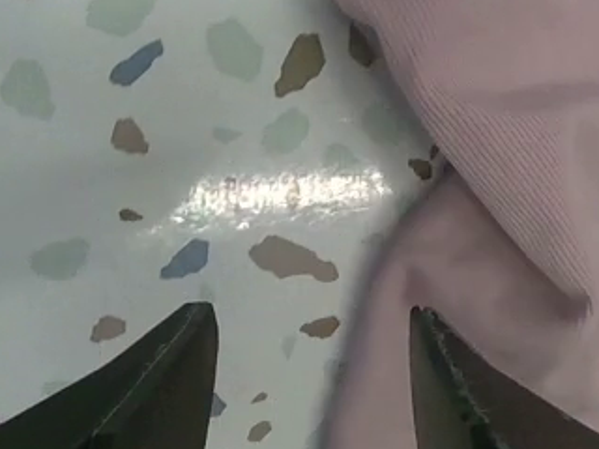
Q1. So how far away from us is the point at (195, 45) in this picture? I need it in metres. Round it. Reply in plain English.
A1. The point at (195, 45) has a depth from the camera of 0.20 m.

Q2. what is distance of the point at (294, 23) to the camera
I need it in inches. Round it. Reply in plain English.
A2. The point at (294, 23) has a depth from the camera of 8 in.

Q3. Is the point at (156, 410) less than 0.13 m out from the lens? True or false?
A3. True.

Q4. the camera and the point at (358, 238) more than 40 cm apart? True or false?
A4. False.

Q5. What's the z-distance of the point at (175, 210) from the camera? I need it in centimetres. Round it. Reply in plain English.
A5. The point at (175, 210) is at a depth of 21 cm.

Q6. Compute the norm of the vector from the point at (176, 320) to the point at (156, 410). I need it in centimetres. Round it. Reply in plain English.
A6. The vector from the point at (176, 320) to the point at (156, 410) has a length of 3 cm.

